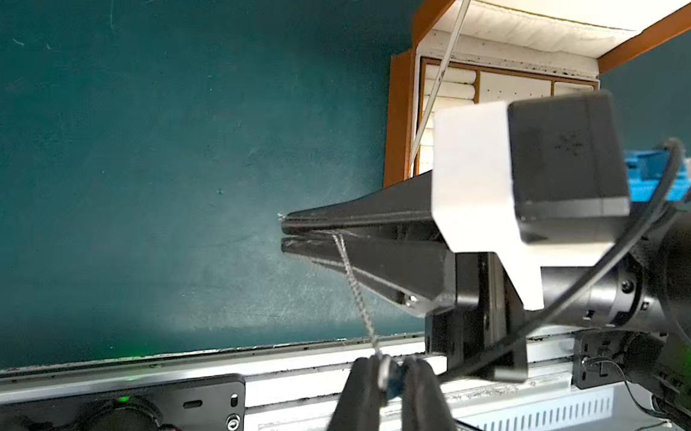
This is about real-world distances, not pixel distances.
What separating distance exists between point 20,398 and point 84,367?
4.5 cm

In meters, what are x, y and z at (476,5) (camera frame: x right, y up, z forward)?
(0.109, 0.164, 0.308)

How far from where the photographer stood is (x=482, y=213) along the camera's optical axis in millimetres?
97

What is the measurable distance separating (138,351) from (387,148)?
0.28 meters

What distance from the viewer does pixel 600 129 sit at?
3.41 inches

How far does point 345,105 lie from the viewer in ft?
1.31

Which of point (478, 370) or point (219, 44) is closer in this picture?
point (478, 370)

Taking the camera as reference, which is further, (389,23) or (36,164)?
(389,23)

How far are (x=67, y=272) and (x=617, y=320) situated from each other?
0.40 metres

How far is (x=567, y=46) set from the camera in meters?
0.37

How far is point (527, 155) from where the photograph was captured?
9.2cm

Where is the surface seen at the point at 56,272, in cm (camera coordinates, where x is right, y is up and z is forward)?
(-23.3, -4.0, 37.4)

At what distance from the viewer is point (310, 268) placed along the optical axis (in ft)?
1.39

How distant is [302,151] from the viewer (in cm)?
40.0

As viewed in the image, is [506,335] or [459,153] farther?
[506,335]

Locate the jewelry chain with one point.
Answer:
(353, 288)

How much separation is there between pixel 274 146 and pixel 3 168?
0.672 ft

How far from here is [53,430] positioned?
0.39 meters
